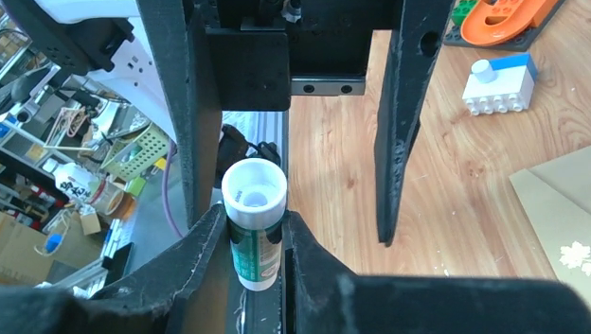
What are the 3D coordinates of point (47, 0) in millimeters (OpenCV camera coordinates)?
(-232, -156, 365)

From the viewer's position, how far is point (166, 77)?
160 mm

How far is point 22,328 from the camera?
0.101 ft

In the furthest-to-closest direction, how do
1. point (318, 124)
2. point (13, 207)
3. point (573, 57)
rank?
point (13, 207) > point (318, 124) > point (573, 57)

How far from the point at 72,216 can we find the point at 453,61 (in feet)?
10.144

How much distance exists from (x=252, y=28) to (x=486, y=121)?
0.402 metres

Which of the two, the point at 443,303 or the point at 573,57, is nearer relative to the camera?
the point at 443,303

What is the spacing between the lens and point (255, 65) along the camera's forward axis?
0.643ft

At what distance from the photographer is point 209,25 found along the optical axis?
188mm

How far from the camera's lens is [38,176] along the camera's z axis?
4088mm

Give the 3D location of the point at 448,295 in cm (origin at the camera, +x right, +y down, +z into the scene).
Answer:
(1.3, 1.1, 3.4)

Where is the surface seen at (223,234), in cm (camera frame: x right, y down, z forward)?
(-2.1, 1.9, 11.5)

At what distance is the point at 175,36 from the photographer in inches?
6.02

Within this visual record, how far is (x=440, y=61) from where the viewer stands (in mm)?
609

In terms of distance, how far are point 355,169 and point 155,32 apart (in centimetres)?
46.8

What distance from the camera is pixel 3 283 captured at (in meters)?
3.124

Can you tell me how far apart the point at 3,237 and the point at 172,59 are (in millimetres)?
4040

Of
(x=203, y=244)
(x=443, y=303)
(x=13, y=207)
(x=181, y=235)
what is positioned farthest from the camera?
(x=13, y=207)

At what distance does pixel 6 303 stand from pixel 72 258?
11.067 ft

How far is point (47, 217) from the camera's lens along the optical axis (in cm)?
430.0

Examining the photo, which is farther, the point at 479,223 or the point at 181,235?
the point at 181,235

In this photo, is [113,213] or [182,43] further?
[113,213]

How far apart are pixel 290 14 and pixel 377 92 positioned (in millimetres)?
505
